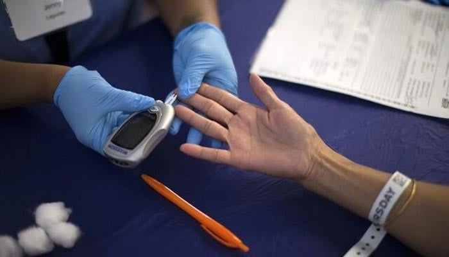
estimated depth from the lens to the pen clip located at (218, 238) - 28 in
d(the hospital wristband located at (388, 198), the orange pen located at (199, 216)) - 8 in
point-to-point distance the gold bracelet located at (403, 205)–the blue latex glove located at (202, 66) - 11 in
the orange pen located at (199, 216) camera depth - 28 in
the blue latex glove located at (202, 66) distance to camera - 31 in
